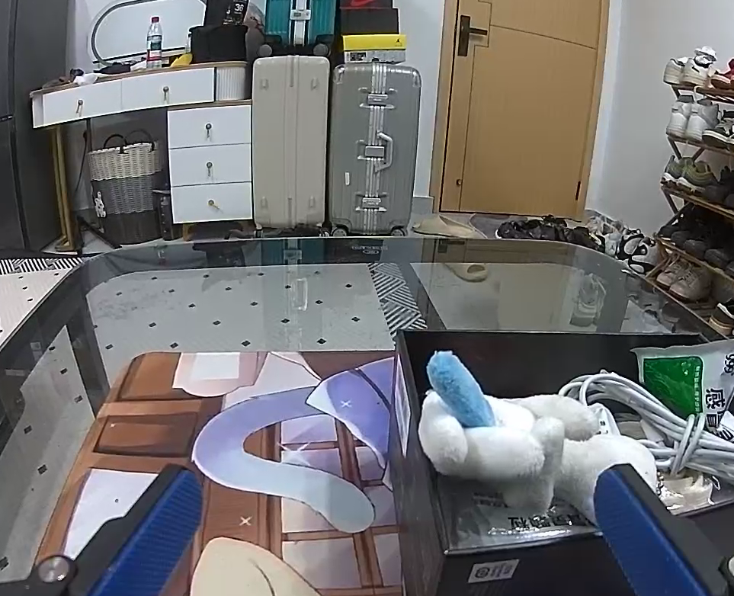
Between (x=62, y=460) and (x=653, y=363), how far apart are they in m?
0.344

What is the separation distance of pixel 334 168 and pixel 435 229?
549 mm

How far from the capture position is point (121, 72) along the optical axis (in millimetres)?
1597

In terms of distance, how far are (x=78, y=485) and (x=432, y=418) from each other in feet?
0.632

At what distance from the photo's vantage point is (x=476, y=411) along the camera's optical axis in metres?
0.128

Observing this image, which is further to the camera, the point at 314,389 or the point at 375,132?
the point at 375,132

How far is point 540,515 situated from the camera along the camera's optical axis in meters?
0.129

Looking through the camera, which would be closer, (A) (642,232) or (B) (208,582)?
(B) (208,582)

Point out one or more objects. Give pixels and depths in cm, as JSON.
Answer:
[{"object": "toy", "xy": [501, 443], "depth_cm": 12.1}, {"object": "box label", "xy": [493, 571], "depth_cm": 10.8}]

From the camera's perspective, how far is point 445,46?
2.083 meters

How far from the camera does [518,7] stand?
2005 millimetres

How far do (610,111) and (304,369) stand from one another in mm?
2631

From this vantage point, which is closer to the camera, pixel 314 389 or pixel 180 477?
pixel 180 477

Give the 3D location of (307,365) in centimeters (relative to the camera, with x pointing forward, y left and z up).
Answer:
(31.3, 4.0, -4.5)

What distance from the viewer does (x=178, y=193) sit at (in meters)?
1.812

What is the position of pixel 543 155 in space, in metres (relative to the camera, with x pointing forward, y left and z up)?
(2.383, -0.963, 0.806)

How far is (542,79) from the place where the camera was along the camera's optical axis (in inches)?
86.22

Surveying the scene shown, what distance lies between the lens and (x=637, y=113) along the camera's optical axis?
201.6 cm
